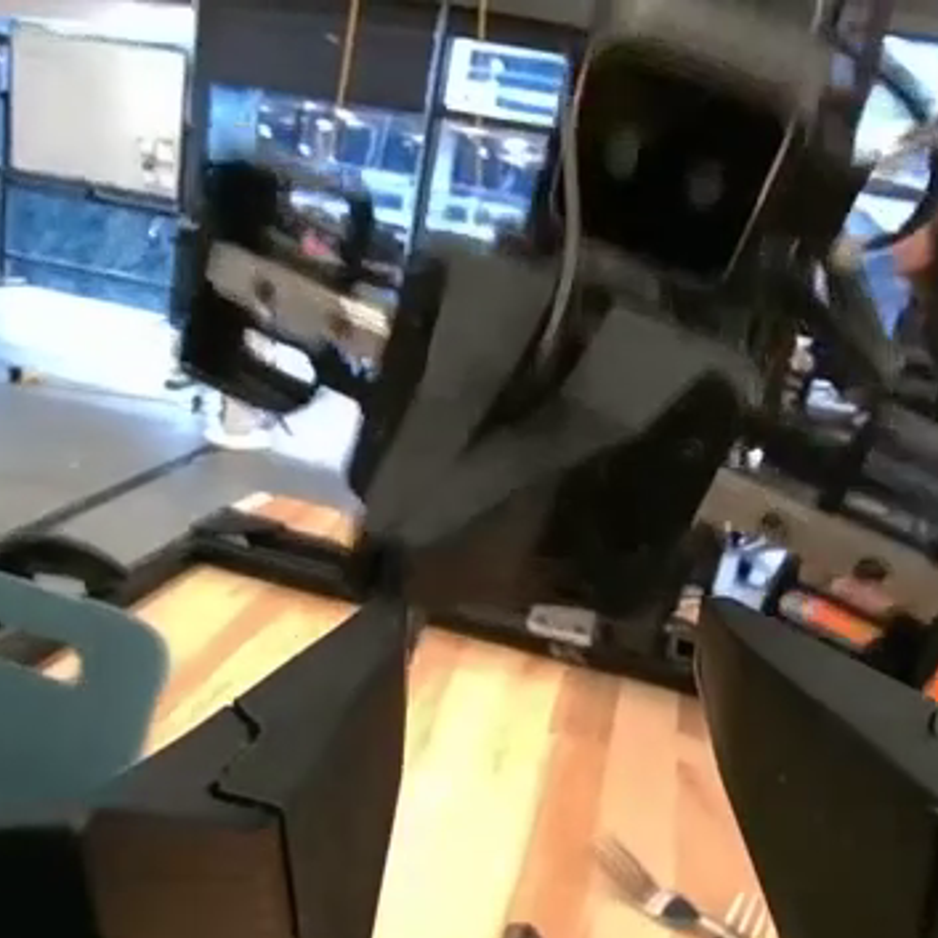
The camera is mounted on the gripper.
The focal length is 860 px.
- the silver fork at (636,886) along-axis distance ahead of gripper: 25 cm
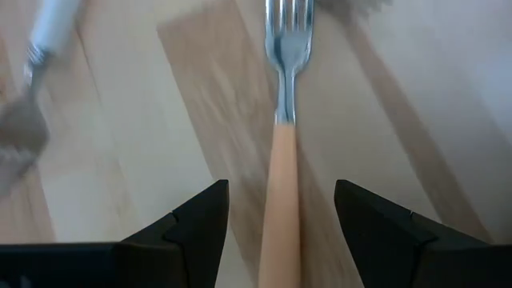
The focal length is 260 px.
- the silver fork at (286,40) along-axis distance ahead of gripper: 4 cm
